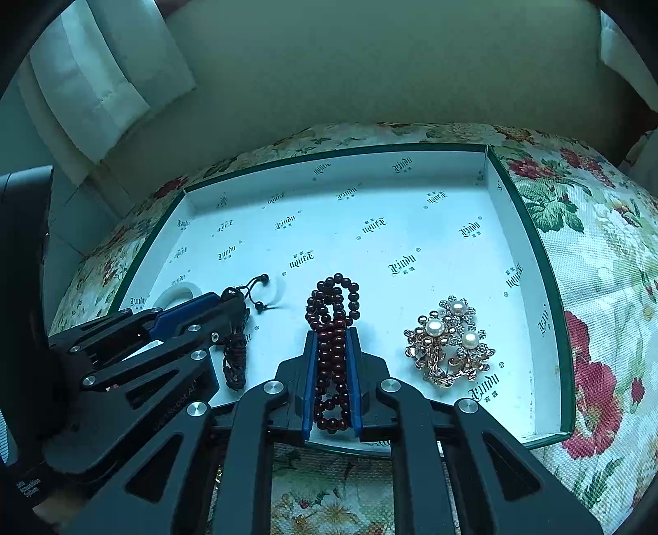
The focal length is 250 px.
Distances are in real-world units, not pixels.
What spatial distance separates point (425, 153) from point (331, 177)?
8.6 cm

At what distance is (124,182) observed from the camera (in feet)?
1.64

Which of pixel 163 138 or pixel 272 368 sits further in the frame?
pixel 163 138

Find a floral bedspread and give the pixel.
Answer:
(596,255)

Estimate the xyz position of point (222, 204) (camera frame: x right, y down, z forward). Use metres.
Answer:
(-0.125, -0.081, 0.262)

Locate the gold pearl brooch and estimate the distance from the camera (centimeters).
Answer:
(450,342), 11.2 centimeters

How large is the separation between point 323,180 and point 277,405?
0.20 m

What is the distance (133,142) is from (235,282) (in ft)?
1.81

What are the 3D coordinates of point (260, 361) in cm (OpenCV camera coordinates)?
(-4.3, 5.3, 14.4)

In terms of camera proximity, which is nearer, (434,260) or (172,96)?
(434,260)

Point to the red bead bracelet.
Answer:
[335,329]

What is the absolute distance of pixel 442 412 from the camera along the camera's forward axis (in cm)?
6.8

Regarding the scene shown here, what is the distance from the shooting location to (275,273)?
18.1 cm

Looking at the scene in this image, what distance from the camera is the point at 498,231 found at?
151mm

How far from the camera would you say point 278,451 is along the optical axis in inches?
4.36

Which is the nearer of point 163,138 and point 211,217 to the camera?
point 211,217

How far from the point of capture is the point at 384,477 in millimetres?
92

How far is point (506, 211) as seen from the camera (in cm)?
14.3

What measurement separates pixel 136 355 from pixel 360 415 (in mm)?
93

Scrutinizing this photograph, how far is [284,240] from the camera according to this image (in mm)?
198
